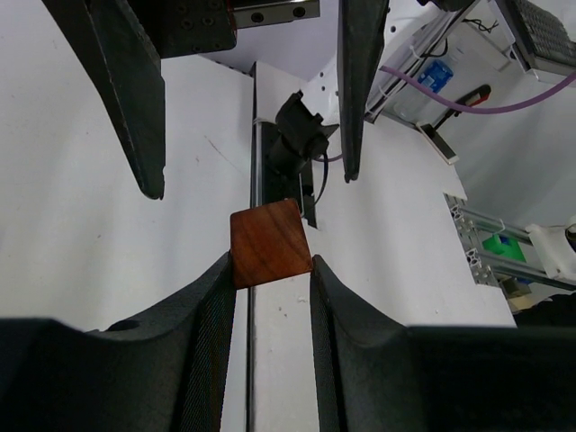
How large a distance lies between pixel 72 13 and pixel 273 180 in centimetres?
48.7

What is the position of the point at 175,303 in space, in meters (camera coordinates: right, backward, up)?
(-0.029, -0.091, -0.022)

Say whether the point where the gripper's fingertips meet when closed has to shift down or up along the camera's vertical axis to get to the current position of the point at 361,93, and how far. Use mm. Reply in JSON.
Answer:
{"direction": "up", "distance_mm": 63}

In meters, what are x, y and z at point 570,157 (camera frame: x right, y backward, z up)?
(1.048, -1.287, 0.223)

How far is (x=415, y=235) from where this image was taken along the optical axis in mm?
745

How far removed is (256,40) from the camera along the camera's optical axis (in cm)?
72.2

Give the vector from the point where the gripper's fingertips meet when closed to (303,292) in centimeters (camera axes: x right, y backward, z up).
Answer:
(3.1, -37.3, -9.3)

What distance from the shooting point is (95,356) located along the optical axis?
44mm

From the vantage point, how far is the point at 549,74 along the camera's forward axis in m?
0.609

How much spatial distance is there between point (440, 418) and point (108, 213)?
482 millimetres

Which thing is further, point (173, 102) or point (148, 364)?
point (173, 102)

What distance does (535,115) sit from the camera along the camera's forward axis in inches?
45.18

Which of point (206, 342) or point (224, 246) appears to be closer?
point (206, 342)

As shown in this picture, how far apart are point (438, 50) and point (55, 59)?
83.3cm

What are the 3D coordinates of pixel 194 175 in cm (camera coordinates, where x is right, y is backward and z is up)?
(-14.2, -54.6, 6.7)

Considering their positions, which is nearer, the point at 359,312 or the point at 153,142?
the point at 359,312

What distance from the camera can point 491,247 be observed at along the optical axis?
0.905m

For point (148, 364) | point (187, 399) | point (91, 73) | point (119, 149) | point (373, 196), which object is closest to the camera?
point (148, 364)

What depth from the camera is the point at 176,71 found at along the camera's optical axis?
25.60 inches

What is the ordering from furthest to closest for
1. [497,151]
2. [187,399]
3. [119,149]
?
[497,151] > [119,149] > [187,399]

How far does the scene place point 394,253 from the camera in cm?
68.3

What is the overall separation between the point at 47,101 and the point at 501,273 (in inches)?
38.95

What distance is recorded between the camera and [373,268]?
0.633m

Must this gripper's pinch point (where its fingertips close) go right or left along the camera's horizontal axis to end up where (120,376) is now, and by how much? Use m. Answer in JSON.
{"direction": "left", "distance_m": 0.018}

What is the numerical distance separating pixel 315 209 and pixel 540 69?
1.475 ft

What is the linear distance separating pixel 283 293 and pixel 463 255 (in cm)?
49.9

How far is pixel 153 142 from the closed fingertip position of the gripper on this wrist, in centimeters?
7.2
